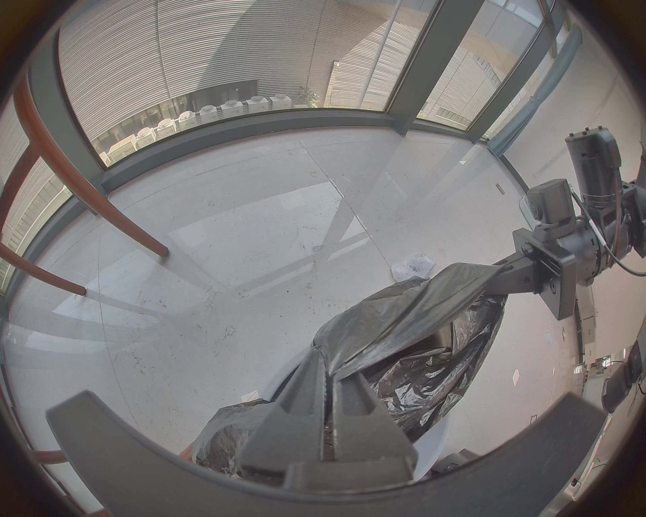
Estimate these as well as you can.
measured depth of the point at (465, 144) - 123.7cm.
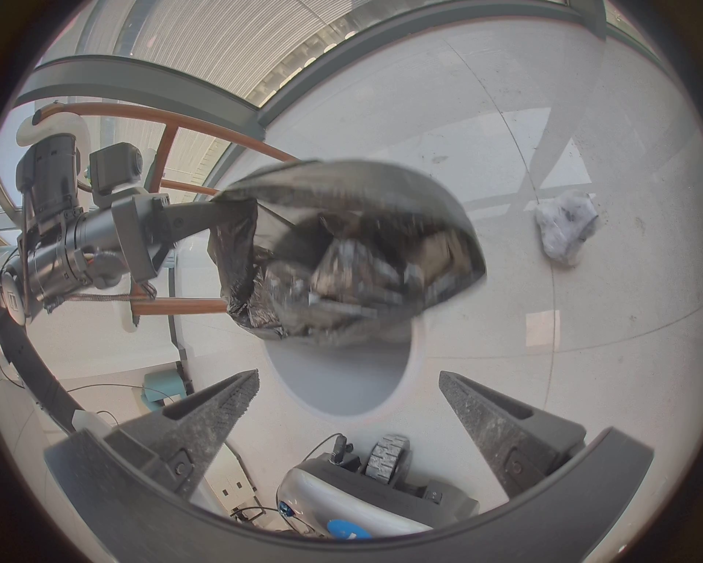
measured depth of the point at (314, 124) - 51.7cm.
